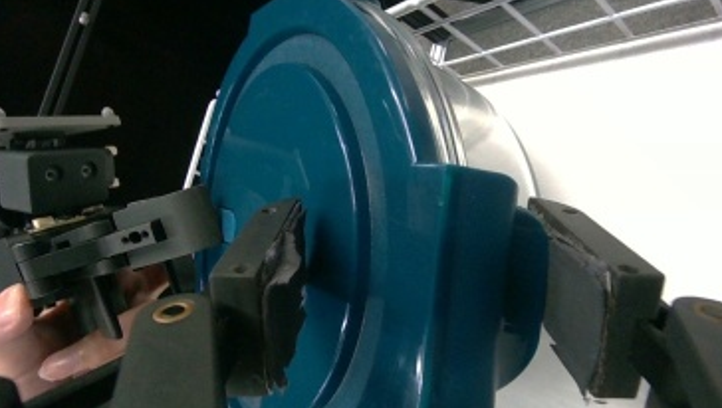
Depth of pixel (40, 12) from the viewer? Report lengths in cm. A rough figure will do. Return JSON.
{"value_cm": 90}
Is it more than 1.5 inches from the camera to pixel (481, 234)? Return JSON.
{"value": true}
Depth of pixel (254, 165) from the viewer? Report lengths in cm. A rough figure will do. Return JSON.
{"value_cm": 17}
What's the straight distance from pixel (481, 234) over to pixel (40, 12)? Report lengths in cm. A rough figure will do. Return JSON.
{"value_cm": 114}
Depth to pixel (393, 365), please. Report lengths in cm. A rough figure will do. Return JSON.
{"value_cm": 8}
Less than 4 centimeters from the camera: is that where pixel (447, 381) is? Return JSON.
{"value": false}
